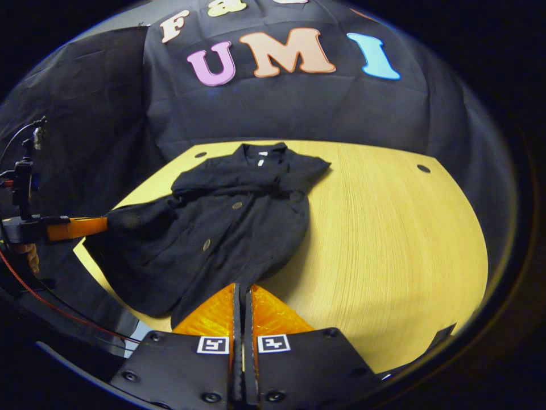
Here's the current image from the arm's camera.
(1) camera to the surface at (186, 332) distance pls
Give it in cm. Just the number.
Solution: 6.4
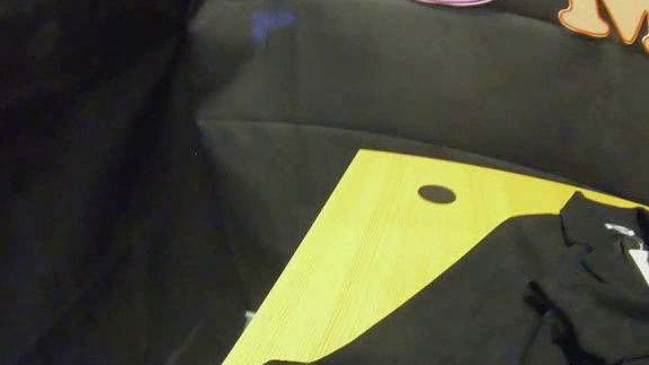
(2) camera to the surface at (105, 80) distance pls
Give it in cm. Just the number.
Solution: 48.9
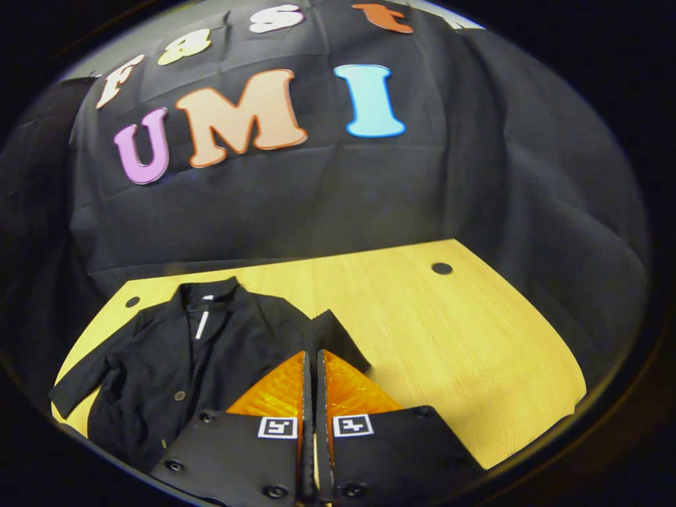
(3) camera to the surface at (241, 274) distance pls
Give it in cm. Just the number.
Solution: 54.5
